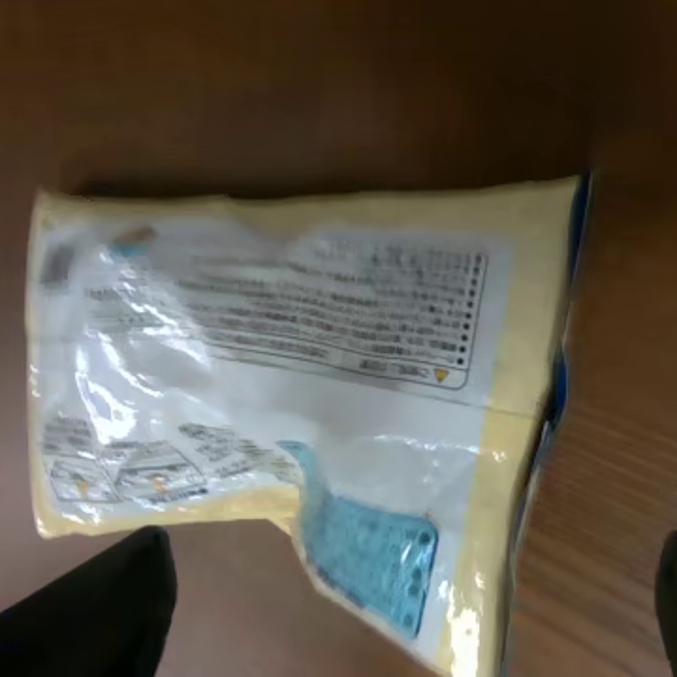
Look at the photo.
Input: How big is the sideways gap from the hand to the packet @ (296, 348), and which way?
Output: Estimate: 1.5 inches left.
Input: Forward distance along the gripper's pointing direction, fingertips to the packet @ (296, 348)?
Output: 4.0 inches along the approach axis.
